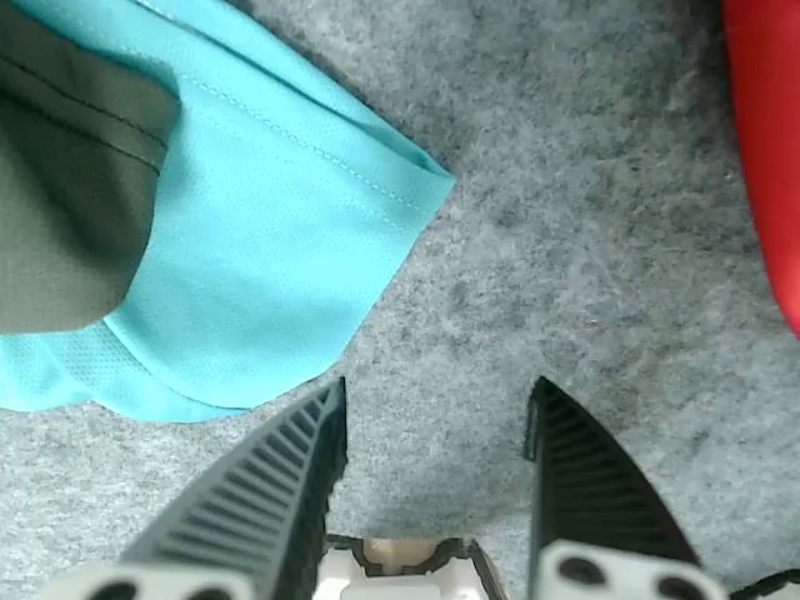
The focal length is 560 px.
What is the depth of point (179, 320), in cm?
15.8
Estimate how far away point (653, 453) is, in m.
0.225
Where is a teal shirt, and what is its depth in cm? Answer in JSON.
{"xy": [251, 239], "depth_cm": 15.5}
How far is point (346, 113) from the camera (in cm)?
14.1
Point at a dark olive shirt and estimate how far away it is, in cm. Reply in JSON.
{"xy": [63, 188], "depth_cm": 12.0}
